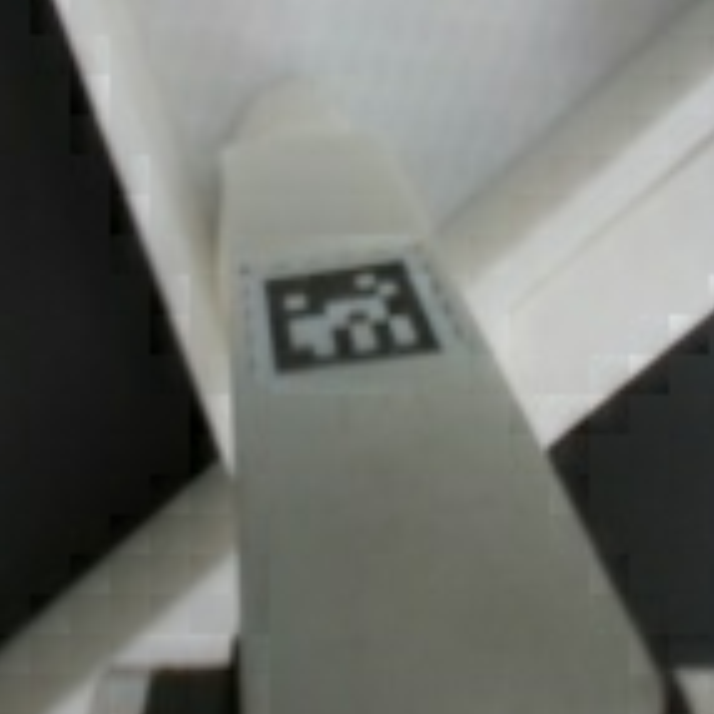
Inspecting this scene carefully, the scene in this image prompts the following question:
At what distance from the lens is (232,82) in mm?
170

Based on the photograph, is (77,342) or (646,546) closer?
(77,342)

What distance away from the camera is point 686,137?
160 millimetres

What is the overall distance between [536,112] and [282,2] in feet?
0.20

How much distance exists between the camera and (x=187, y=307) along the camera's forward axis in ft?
0.50

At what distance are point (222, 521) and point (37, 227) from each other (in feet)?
0.18

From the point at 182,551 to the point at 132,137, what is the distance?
58 mm

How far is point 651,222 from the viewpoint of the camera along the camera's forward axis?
16.4 cm

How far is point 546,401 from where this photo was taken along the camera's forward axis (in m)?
0.17

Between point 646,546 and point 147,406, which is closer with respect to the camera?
point 147,406

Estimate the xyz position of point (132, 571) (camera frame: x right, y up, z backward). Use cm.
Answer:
(-5.1, -2.8, -18.1)

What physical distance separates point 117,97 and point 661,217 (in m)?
0.11

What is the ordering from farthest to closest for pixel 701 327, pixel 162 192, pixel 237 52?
pixel 701 327 > pixel 237 52 > pixel 162 192

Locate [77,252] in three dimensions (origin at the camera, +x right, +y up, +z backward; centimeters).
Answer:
(-6.2, 1.3, -17.5)

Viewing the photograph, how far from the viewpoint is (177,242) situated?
149mm

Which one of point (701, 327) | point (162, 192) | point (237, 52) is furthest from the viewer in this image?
point (701, 327)

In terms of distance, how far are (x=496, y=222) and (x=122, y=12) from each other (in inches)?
3.20

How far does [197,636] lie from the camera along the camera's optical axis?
0.17 m

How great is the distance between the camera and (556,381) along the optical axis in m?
0.17

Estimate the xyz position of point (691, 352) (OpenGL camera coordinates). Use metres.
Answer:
(0.085, 0.001, -0.202)

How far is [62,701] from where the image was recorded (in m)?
0.17

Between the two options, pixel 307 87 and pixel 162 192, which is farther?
pixel 307 87

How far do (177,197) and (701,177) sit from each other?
0.352ft
